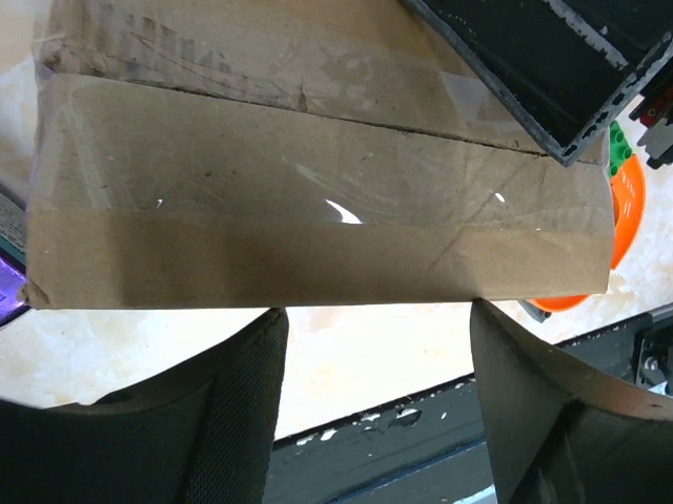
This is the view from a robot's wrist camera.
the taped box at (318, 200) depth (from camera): 119 mm.
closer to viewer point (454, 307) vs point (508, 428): Point (508, 428).
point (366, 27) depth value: 119 mm.
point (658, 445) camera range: 47 mm.
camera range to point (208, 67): 108 mm.
